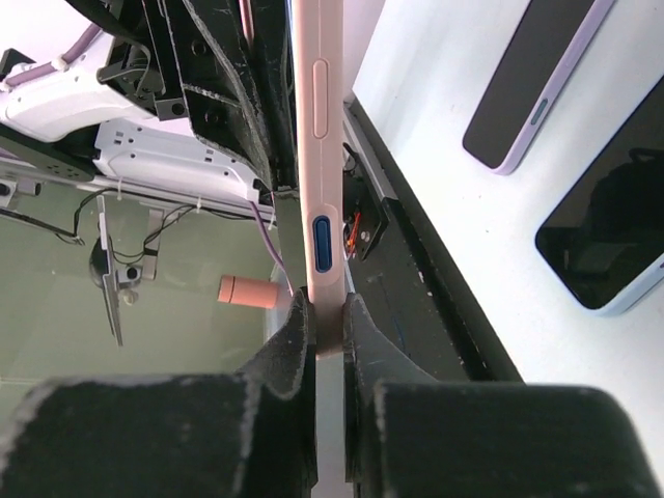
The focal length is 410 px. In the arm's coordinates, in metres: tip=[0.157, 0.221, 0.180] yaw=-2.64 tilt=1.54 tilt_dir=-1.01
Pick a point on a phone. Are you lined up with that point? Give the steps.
Phone: pixel (554, 33)
Spot straight below the gripper: (636, 360)
Error right in the image ≈ 0.051 m (as if seen from straight overhead; perspective puts the point's pixel left of the landing spot)
Error up in the image ≈ 0.216 m
Image right, in the arm's axes = (cos(yaw), sin(yaw)) = (cos(-2.64), sin(-2.64)) = (-0.877, -0.481)
Image up, in the arm's axes = (-sin(yaw), cos(yaw)) = (0.481, -0.877)
Move = error right × image right + error up × image up = 0.051 × (-0.877, -0.481) + 0.216 × (0.481, -0.877) = (0.059, -0.214) m
New position = tip + move = (0.157, 0.221) + (0.059, -0.214) = (0.216, 0.007) m
Distance to move = √(0.059² + (-0.214)²) = 0.222 m
Lined up (within 0.02 m)? 0.222 ≥ 0.02, so no
